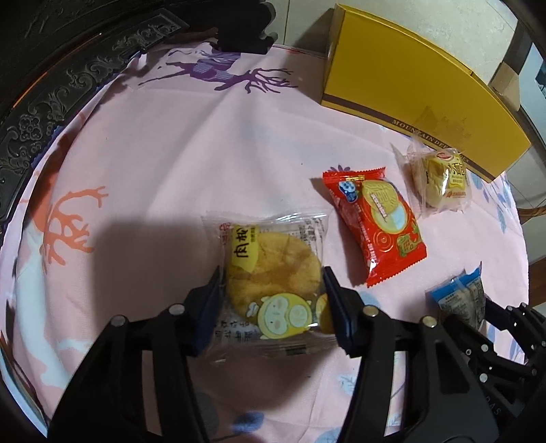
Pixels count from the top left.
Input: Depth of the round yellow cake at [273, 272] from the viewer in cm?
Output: ~9.9 cm
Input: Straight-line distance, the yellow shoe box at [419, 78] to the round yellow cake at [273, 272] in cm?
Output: ~22.7 cm
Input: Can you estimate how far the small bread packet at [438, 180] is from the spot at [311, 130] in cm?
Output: ~13.2 cm
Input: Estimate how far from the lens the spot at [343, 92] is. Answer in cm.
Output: ~18.9 cm
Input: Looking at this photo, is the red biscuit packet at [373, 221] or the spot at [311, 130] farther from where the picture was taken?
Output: the spot at [311, 130]
